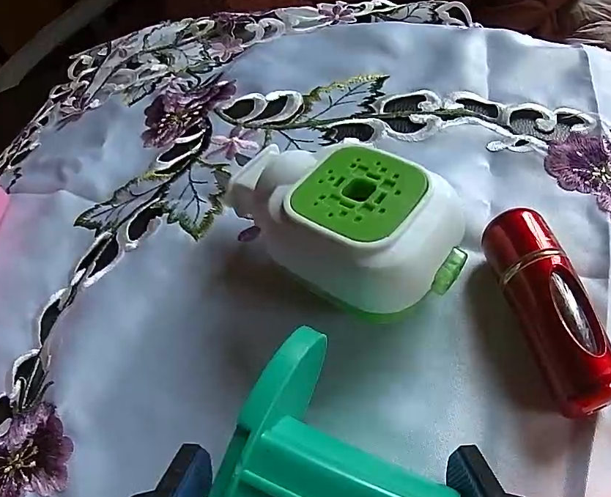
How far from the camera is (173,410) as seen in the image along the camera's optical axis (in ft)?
0.461

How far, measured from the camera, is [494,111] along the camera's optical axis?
209mm

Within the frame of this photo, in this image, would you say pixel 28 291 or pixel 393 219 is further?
pixel 28 291

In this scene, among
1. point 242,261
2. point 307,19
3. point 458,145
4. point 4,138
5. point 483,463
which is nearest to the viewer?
point 483,463

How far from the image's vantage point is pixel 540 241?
0.135m

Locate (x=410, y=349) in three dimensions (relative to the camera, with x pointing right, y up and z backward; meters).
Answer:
(0.034, -0.032, -0.141)

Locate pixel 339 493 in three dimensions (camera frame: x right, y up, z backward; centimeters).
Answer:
(0.7, -5.0, -8.3)

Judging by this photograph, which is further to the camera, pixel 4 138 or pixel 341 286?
pixel 4 138

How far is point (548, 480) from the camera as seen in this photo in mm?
106

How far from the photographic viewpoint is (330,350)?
0.146 meters

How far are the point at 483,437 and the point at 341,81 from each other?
201 millimetres

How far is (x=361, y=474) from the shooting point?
85mm

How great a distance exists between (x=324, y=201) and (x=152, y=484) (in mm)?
105

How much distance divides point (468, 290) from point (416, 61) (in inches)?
6.37

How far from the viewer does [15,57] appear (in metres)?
0.620

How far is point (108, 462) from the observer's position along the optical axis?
0.131 metres

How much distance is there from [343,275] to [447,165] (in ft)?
0.313

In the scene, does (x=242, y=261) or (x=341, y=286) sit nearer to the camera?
(x=341, y=286)

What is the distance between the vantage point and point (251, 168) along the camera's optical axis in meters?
0.158

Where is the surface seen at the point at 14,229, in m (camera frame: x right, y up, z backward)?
(-0.176, 0.020, -0.233)

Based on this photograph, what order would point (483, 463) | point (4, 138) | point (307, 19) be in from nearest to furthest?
point (483, 463)
point (307, 19)
point (4, 138)

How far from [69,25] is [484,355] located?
0.883 meters

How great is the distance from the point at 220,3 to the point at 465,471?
1.821 ft
